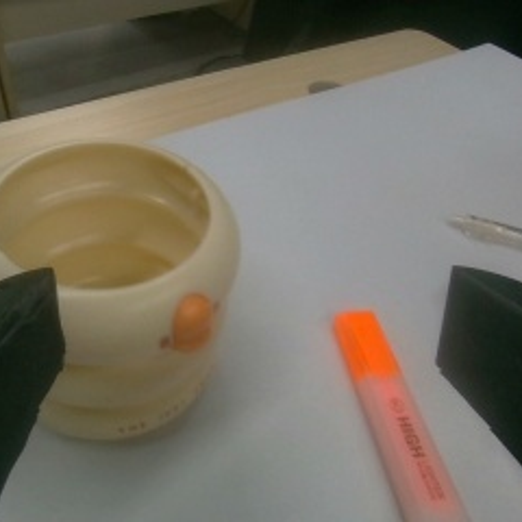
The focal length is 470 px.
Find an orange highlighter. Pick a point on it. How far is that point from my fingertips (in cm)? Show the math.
Where the fingertips would meet: pixel (244, 292), depth ~ 11.4 cm
Orange highlighter: pixel (401, 414), depth ~ 22.2 cm
Forward = object depth - fingertip depth = 22.2 - 11.4 = 10.8 cm
Right of the fingertips ~ 8.3 cm
Down from the fingertips ~ 6.5 cm
Distance = sqrt(forward**2 + right**2 + down**2) = sqrt(10.8**2 + 8.3**2 + 6.5**2) = 15.1 cm
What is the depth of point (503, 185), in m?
0.38
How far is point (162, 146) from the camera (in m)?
0.36
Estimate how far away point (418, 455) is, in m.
0.21
